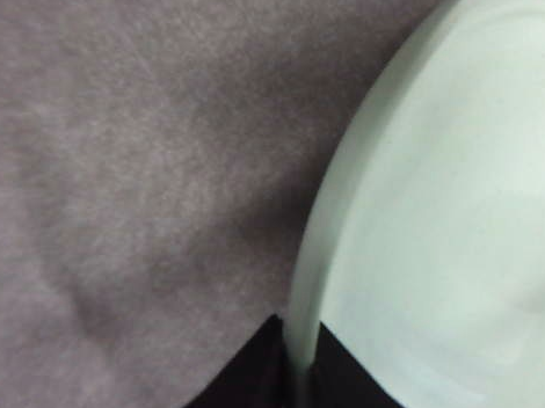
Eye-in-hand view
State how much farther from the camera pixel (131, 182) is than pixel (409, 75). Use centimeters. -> About 6.5 cm.
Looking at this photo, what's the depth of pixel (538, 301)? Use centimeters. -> About 18.1 cm.
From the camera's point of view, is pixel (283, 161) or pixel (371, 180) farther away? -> Pixel (283, 161).
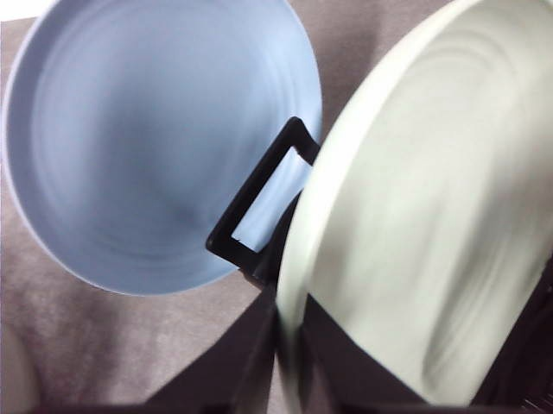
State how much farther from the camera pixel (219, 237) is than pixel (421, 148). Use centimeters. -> About 11.0 cm.
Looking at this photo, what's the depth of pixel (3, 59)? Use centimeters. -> About 54.5 cm.
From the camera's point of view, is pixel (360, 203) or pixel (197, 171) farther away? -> Pixel (197, 171).
